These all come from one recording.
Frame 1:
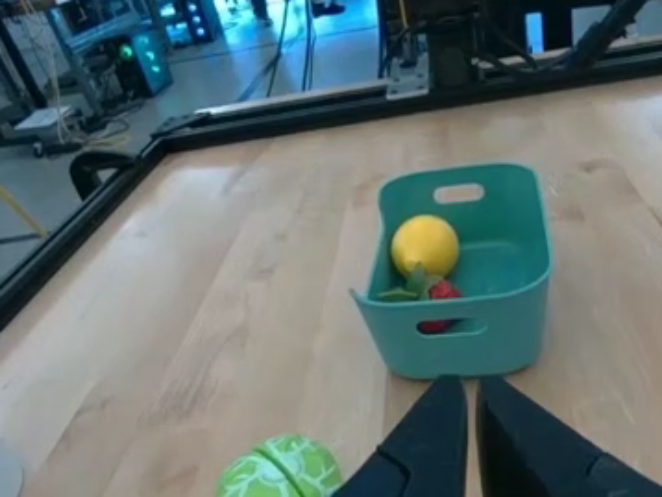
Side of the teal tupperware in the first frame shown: right.
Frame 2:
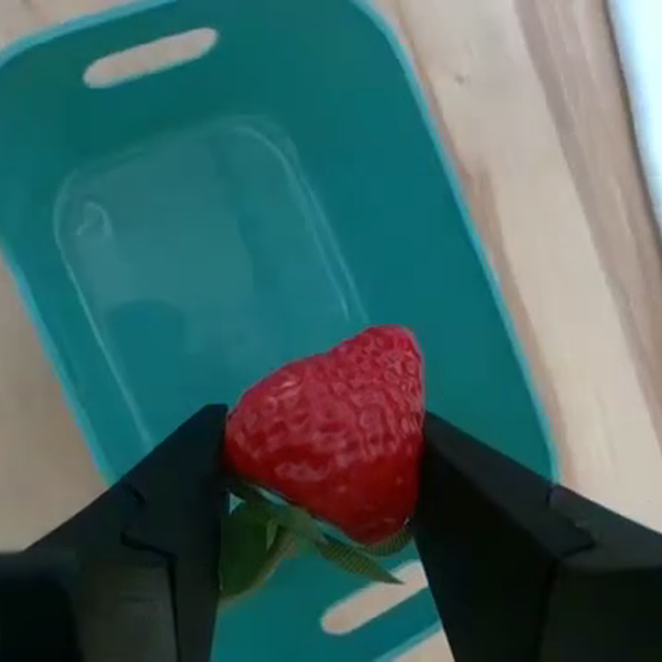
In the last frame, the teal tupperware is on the left.
